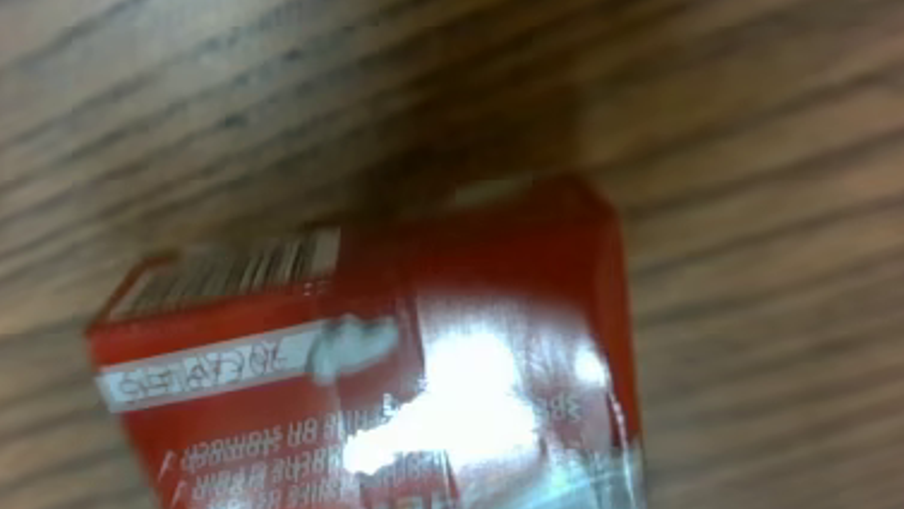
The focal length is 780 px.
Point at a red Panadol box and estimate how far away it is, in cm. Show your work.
Position in the image: (365, 380)
Edge pixels: (159, 498), (638, 440)
Size in the image = sqrt((638 - 159)**2 + (498 - 440)**2) = 482 px
True size ~ 6.6 cm
Depth = focal length * true size / size in the image = 780 * 6.6 / 482 = 10.7 cm
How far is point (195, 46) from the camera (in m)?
0.113
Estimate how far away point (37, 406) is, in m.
0.140
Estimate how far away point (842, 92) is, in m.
0.116
